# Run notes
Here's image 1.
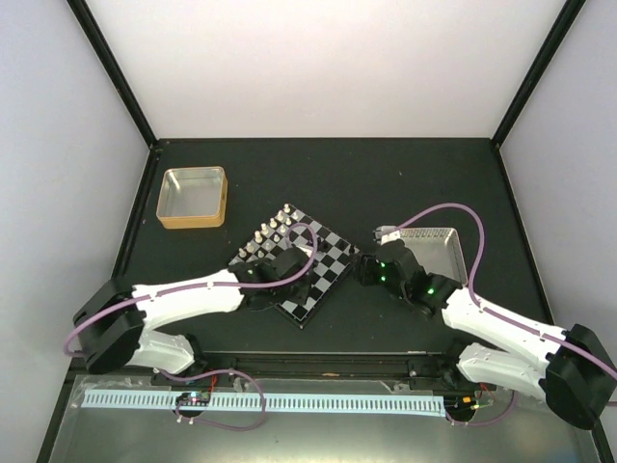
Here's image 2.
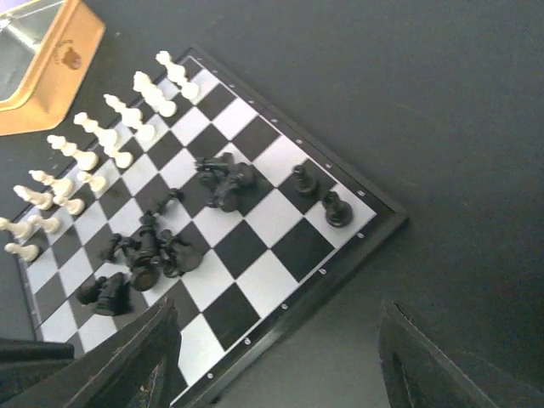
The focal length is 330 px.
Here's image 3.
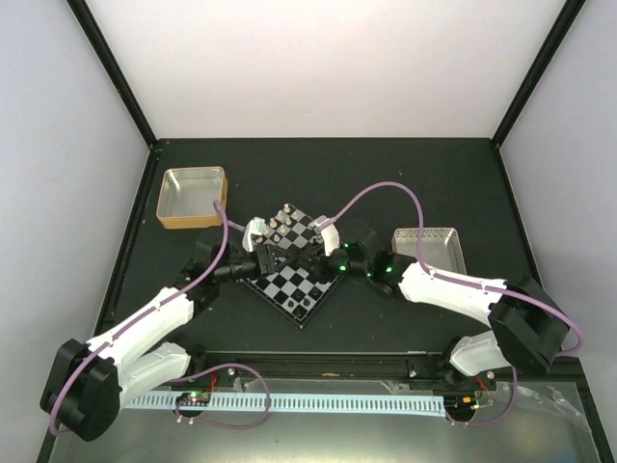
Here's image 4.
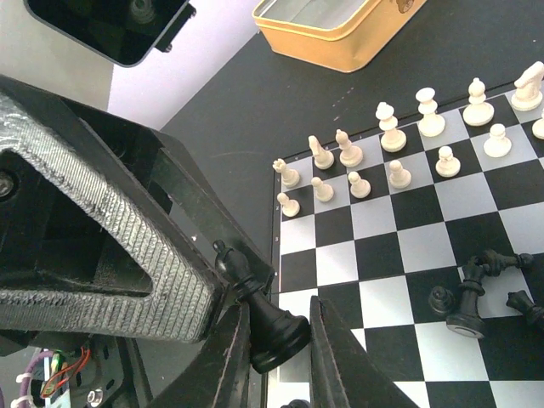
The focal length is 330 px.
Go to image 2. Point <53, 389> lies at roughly 2.1 in from the camera.
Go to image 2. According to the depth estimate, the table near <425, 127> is 9.0 in from the camera.
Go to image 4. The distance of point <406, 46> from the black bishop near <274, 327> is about 14.2 in.
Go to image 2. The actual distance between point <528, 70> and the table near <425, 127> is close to 2.9 in.
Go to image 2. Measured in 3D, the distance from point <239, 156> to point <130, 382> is 8.2 in.
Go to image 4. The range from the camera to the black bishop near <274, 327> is 3.4 in.
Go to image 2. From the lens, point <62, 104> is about 16.4 in away.
